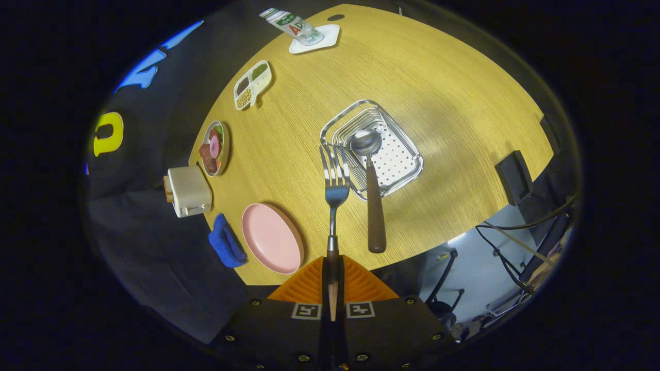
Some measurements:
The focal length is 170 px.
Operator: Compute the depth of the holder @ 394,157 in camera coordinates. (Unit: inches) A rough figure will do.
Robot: 9
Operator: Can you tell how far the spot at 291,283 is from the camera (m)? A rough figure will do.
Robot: 0.09
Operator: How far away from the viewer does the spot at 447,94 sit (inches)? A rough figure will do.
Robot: 7
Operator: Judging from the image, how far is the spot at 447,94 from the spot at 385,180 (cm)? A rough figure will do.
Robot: 21
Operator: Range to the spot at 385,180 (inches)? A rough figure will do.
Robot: 10
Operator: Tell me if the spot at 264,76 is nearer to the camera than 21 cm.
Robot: no
